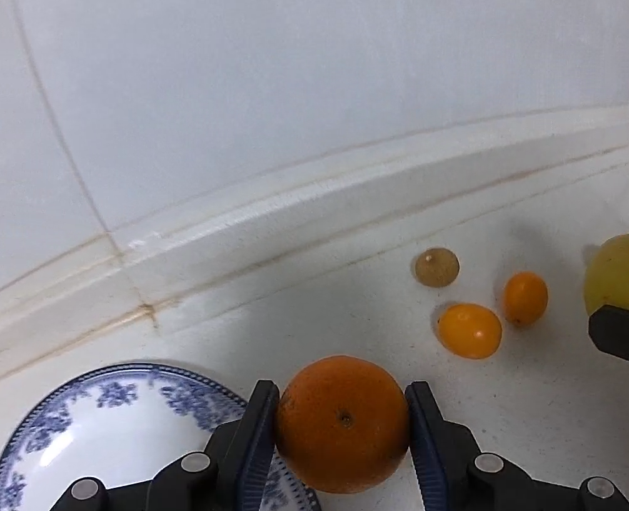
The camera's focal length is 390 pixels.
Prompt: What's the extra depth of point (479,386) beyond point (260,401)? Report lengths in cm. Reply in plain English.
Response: Depth difference is 9.4 centimetres.

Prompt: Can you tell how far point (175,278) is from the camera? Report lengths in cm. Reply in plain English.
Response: Roughly 24.4 centimetres.

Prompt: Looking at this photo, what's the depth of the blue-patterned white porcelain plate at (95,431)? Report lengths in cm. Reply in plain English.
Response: 18.1 centimetres or so.

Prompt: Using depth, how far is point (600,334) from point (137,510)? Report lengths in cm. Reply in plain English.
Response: My estimate is 16.0 centimetres.

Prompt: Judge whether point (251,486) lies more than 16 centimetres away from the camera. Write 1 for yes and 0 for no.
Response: 0

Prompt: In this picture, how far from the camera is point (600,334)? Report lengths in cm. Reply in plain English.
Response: Around 11.5 centimetres.

